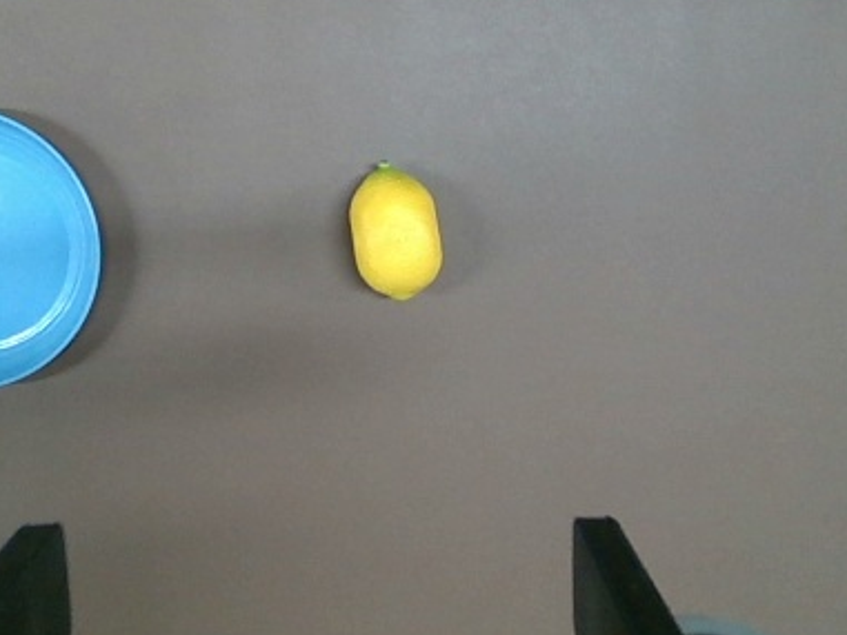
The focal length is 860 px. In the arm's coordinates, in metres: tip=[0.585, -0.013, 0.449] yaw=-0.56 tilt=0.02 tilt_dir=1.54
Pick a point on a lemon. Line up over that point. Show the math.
Lemon: at (390, 209)
Where the gripper would land: (363, 250)
Gap right in the image ≈ 0.019 m
Gap up in the image ≈ 0.027 m
Image right, in the arm's axes = (cos(yaw), sin(yaw)) = (cos(-0.56), sin(-0.56)) = (0.847, -0.531)
Image up, in the arm's axes = (-sin(yaw), cos(yaw)) = (0.531, 0.847)
Move = gap right × image right + gap up × image up = 0.019 × (0.847, -0.531) + 0.027 × (0.531, 0.847) = (0.030, 0.013) m
New position = tip + move = (0.585, -0.013) + (0.030, 0.013) = (0.615, 0.000) m
Distance to move = √(0.030² + 0.013²) = 0.033 m
Lined up already (within 0.02 m)? 0.033 ≥ 0.02, so no
